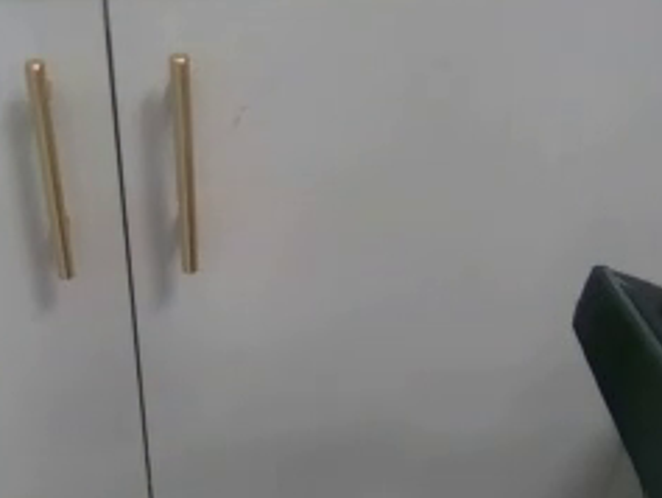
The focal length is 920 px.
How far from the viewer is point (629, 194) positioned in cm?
67.6

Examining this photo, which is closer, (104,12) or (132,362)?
(104,12)

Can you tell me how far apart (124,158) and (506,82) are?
0.801 ft

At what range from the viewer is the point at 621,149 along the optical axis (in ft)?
2.14

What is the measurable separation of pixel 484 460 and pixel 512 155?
0.991 ft

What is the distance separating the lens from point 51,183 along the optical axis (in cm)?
54.3

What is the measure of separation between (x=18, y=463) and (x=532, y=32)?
1.637ft

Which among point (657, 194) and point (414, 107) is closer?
point (414, 107)

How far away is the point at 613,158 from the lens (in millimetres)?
656

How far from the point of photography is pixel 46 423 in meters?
0.70

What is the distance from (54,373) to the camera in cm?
67.0

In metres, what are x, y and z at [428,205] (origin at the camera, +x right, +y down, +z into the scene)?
(0.063, -0.028, 0.649)

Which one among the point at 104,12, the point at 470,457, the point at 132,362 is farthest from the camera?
the point at 470,457

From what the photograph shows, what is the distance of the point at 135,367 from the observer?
68.5 centimetres

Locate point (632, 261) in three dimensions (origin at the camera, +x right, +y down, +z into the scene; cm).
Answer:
(21.4, 1.2, 71.1)

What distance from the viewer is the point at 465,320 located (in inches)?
28.22

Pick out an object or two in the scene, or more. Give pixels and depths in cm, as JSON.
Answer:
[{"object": "cabinet doors", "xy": [113, 250], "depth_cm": 61.9}]

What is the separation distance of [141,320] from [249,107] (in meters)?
0.18
